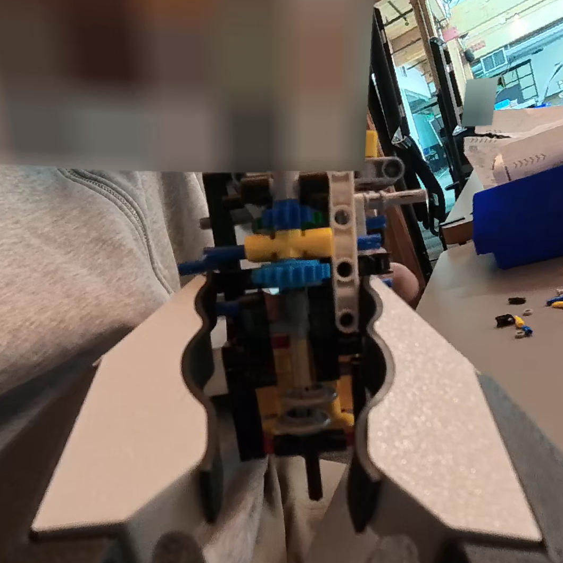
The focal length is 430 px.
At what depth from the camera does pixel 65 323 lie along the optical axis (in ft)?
0.74

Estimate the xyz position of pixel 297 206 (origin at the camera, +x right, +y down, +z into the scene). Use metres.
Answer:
(0.005, -0.021, 0.124)

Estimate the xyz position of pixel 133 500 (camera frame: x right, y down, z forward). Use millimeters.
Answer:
(-23, 34, 63)

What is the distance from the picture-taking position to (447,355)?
94mm

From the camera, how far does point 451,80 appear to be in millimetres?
1676

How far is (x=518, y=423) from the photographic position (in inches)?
3.00

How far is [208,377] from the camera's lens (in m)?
0.11

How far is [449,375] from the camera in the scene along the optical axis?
0.09m

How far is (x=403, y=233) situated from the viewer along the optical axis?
915mm

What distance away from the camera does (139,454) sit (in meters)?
0.07

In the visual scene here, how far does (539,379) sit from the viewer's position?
0.29 m

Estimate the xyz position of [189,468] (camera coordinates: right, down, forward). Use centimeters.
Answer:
(-1.5, 3.1, 6.8)
